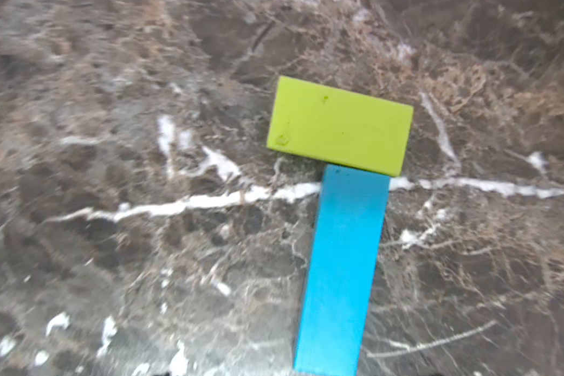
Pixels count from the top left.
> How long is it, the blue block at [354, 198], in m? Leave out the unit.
0.088
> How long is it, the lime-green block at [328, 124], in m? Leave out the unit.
0.059
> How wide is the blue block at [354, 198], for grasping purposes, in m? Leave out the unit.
0.028
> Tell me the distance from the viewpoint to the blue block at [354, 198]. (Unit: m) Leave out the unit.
0.160
